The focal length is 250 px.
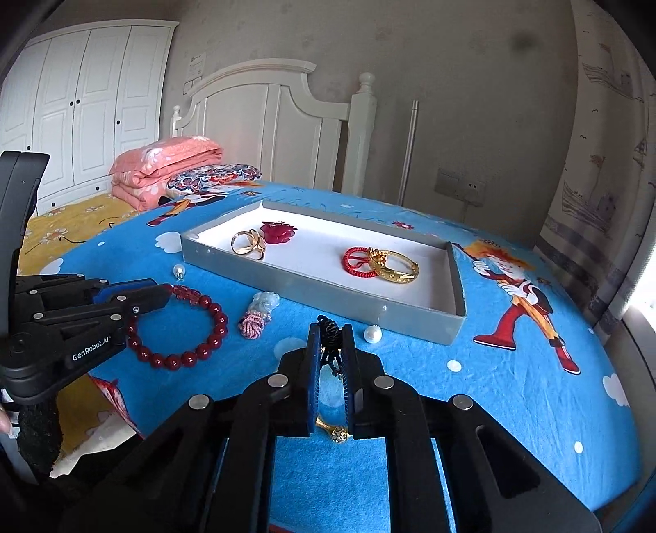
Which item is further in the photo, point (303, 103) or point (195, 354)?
point (303, 103)

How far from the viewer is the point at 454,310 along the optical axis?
0.688ft

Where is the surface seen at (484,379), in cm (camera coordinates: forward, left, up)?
(15.9, -12.2, -8.5)

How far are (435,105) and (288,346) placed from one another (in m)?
0.887

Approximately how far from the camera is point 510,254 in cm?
41.7

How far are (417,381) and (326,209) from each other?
384mm

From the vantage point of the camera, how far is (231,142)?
1143 millimetres

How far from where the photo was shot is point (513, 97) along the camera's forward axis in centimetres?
51.4

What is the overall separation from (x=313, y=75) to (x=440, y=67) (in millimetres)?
526

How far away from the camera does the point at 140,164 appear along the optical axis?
33.30 inches

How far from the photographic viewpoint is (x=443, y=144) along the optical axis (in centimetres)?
72.1

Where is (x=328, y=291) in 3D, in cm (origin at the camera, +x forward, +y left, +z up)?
(20.4, 0.1, -1.7)

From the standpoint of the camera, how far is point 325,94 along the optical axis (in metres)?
0.854

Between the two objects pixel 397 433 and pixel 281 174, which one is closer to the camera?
pixel 397 433

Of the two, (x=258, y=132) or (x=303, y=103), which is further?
(x=258, y=132)

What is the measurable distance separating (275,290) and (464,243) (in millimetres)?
363

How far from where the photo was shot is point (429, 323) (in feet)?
0.607

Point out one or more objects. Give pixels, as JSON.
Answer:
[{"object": "black knotted cord", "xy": [330, 326]}]
